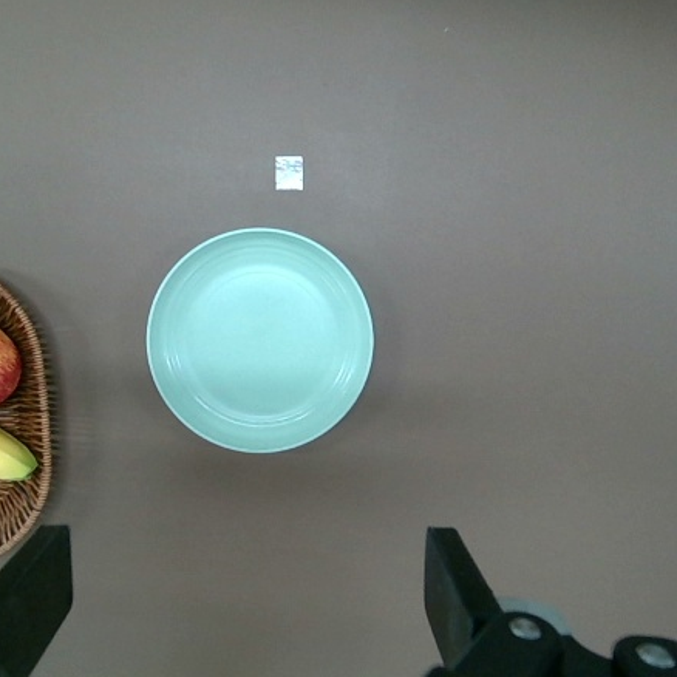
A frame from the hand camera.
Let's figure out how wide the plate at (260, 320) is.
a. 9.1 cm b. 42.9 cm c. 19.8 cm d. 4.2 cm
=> c. 19.8 cm
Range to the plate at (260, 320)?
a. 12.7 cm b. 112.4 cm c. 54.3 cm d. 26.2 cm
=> c. 54.3 cm
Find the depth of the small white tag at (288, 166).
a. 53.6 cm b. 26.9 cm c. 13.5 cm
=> a. 53.6 cm
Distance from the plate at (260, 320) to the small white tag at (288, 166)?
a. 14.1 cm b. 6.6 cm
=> a. 14.1 cm
